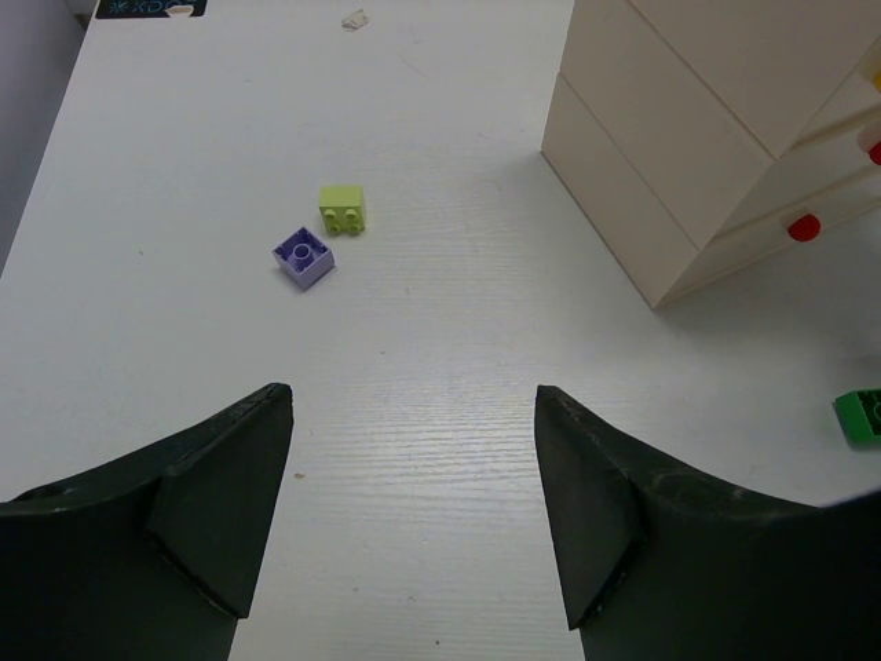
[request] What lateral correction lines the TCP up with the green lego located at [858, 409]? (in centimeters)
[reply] Right: 28.3 cm.
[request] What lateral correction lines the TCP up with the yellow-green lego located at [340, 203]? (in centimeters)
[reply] Left: 6.4 cm.
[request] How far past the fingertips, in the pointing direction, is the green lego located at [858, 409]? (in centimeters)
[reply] 10.3 cm.
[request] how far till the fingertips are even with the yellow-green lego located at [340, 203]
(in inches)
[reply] 10.0 in.
